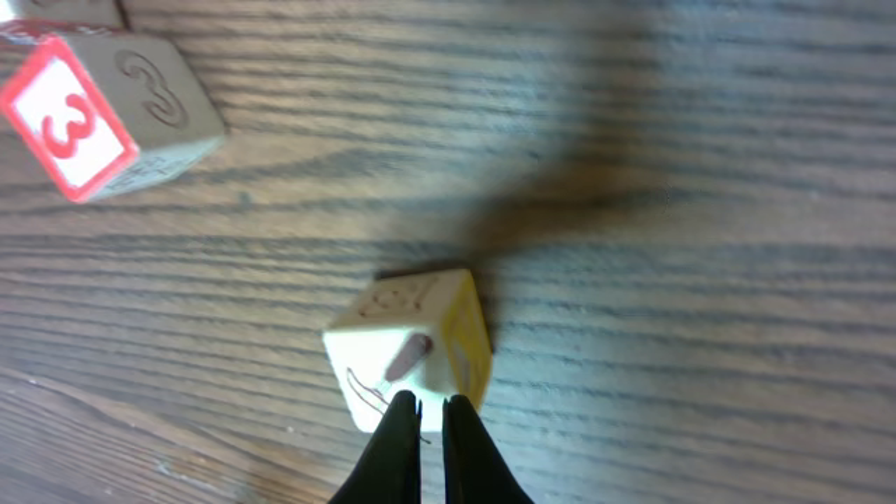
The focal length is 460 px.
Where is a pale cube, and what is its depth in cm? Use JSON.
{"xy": [406, 342], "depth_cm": 9.7}
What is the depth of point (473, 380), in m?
0.111
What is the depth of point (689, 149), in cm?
9.8
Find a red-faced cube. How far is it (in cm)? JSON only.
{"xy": [107, 107], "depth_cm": 10.0}
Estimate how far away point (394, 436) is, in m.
0.073
